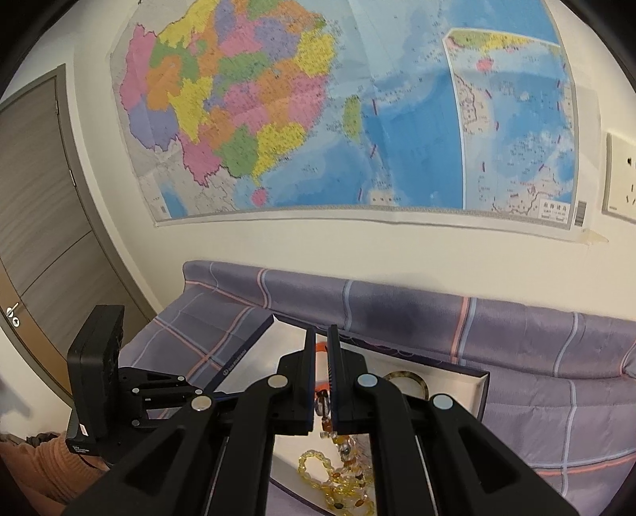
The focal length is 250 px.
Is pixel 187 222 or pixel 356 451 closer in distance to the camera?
pixel 356 451

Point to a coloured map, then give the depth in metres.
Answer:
(318, 118), 0.231 metres

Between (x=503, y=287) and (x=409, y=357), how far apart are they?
5.77 inches

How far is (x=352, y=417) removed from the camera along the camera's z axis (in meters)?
0.07

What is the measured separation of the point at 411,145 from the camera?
0.20 metres

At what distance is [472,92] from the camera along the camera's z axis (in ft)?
0.46

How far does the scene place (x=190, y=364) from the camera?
0.33 metres

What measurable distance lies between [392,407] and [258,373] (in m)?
0.28

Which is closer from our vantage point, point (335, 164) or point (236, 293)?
point (335, 164)

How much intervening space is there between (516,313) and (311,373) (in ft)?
0.92

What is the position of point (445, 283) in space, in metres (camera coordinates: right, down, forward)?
(0.159, 0.012, 0.280)

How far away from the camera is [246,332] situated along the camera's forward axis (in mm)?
372

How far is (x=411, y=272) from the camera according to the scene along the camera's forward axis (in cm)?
29.8

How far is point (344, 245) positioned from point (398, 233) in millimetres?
79

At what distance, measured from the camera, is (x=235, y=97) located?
0.25 m

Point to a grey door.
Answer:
(35,206)

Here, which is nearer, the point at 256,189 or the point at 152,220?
the point at 256,189

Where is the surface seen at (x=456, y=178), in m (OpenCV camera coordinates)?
(0.136, -0.096, 0.200)

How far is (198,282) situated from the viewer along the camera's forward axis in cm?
56.8
